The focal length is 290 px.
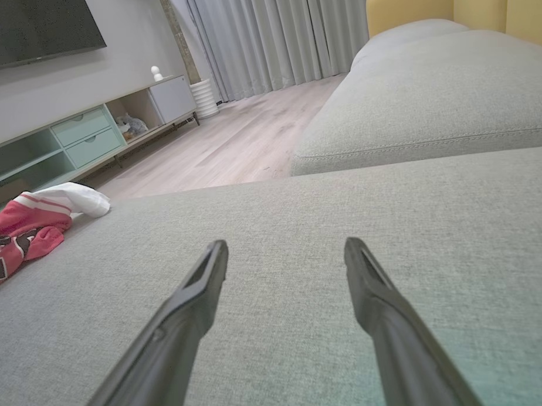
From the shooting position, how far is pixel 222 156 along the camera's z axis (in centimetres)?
188.2

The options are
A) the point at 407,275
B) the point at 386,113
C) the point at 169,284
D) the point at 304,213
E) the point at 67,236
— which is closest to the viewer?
the point at 407,275

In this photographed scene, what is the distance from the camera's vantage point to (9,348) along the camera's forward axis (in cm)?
21.0

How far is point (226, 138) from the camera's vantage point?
7.367ft

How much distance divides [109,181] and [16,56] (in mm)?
941

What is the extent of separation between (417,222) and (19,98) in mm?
2623

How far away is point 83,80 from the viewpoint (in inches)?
93.77

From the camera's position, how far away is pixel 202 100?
322.6 centimetres

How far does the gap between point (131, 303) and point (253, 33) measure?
380.6 cm

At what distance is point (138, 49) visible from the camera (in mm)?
2867

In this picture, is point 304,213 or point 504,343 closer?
point 504,343

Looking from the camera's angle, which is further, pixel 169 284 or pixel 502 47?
pixel 502 47

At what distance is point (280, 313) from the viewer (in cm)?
15.8

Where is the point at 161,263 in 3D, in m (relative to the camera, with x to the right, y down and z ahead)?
(-0.092, 0.051, 0.244)

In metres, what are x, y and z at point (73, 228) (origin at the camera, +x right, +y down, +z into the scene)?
(-0.283, 0.037, 0.420)

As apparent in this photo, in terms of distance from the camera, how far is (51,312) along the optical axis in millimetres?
233

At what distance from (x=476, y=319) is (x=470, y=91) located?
1.555 ft

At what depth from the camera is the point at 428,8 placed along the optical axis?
2091 millimetres

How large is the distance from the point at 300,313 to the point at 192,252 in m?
0.12

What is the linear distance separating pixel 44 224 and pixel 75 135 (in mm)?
1898

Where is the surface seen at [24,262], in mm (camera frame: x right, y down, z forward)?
(-304, 73, 356)

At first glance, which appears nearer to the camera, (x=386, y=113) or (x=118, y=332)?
(x=118, y=332)

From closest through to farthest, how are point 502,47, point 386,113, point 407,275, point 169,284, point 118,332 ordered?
point 407,275, point 118,332, point 169,284, point 386,113, point 502,47
